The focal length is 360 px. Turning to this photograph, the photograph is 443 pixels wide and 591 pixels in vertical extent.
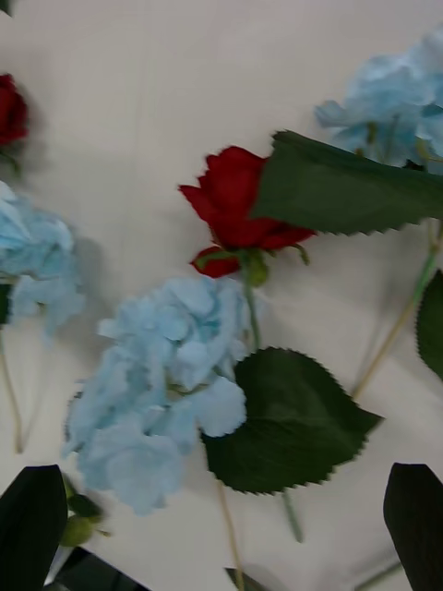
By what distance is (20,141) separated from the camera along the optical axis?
356 millimetres

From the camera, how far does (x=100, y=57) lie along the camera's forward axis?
30.7cm

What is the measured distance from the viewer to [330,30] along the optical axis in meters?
0.23

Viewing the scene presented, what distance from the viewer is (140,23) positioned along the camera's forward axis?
11.31 inches

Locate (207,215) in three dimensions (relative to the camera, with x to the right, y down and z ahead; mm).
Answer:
(-6, -51, 227)

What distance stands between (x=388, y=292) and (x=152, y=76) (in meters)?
0.25

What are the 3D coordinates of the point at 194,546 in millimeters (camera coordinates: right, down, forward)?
(-22, 240, 345)

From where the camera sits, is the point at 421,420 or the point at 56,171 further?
the point at 56,171

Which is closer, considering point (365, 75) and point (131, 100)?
point (365, 75)

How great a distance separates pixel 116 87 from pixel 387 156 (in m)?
0.23

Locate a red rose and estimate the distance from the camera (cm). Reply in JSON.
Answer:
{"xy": [232, 208], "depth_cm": 21.4}

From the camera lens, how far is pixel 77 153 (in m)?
0.33

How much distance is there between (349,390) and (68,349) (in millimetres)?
271

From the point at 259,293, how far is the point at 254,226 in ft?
0.25

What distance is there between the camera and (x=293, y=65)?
247 mm

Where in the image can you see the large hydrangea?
(161, 397)

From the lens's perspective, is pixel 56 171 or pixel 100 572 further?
pixel 100 572

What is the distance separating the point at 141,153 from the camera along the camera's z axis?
0.30 m

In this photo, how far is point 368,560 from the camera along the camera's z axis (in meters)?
0.28
